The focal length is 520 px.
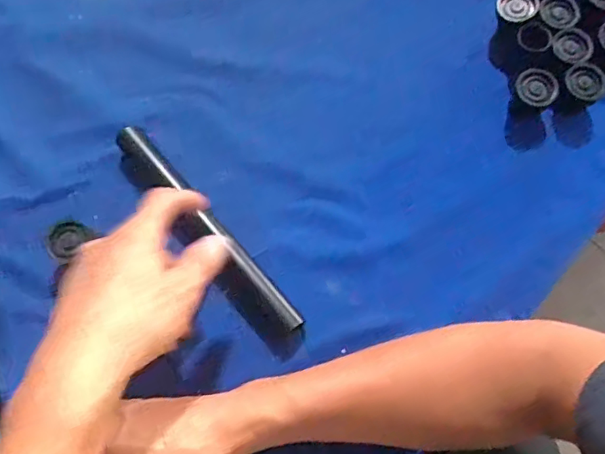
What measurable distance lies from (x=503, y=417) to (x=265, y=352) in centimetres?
18.2

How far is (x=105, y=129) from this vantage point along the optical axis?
1.514ft

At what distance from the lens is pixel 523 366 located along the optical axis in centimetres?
31.9

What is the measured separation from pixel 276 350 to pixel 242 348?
0.087ft

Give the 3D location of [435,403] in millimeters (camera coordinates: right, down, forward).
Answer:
(89, 118, 337)

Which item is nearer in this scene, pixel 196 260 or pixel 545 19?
pixel 196 260

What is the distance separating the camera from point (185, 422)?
0.334 meters

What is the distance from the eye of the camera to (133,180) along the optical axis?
45.2cm

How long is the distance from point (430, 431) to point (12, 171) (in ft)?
1.300

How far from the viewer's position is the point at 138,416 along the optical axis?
34.3cm

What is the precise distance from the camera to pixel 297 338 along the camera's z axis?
1.343ft

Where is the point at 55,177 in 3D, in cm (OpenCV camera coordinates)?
(-20.4, -4.0, 46.2)

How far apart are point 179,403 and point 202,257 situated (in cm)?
10.1

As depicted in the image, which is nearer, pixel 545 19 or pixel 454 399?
pixel 454 399

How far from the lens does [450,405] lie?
33.5cm

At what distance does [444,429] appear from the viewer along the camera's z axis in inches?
13.66

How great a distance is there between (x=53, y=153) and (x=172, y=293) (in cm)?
22.3

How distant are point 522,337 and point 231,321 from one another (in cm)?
22.0

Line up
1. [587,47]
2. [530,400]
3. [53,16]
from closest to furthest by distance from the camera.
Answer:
[530,400]
[587,47]
[53,16]

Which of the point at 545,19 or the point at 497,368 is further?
the point at 545,19

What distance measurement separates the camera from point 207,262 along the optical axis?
34.9 centimetres

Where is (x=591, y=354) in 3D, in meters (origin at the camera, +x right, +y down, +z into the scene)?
(0.190, 0.084, 0.325)

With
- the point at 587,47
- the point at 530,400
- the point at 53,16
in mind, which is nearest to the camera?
the point at 530,400
